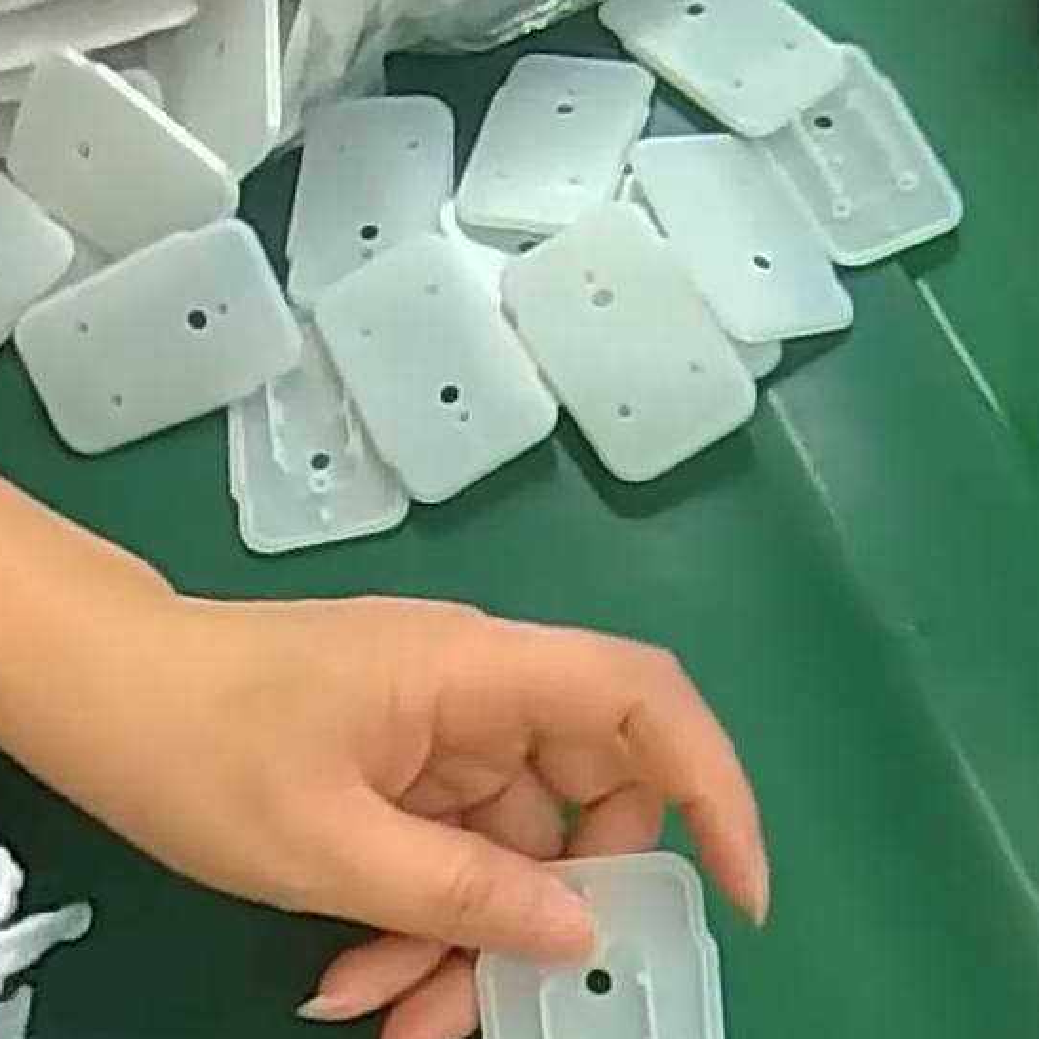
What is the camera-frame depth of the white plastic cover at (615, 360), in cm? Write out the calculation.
Opposite edges: (559, 232), (698, 454)
Real size across the line of sight ≈ 6.7 cm
Apparent size = √((698 − 559)² + (454 − 232)²) = 262 px
Focal length ≈ 1360 px
Depth = focal length × real size ÷ apparent size = 1360 × 6.7 ÷ 262 = 34.8 cm
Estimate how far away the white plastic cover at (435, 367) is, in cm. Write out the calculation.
Opposite edges: (370, 260), (491, 474)
Real size across the line of sight ≈ 6.4 cm
Apparent size = √((491 − 370)² + (474 − 260)²) = 246 px
Depth = focal length × real size ÷ apparent size = 1360 × 6.4 ÷ 246 = 35.4 cm
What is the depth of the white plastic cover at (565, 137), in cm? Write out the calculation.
Opposite edges: (595, 58), (522, 240)
Real size across the line of sight ≈ 5.4 cm
Apparent size = √((595 − 522)² + (240 − 58)²) = 196 px
Depth = focal length × real size ÷ apparent size = 1360 × 5.4 ÷ 196 = 37.5 cm
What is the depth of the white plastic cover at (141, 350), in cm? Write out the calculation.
Opposite edges: (38, 399), (277, 282)
Real size across the line of sight ≈ 7.0 cm
Apparent size = √((277 − 38)² + (399 − 282)²) = 266 px
Depth = focal length × real size ÷ apparent size = 1360 × 7.0 ÷ 266 = 35.8 cm
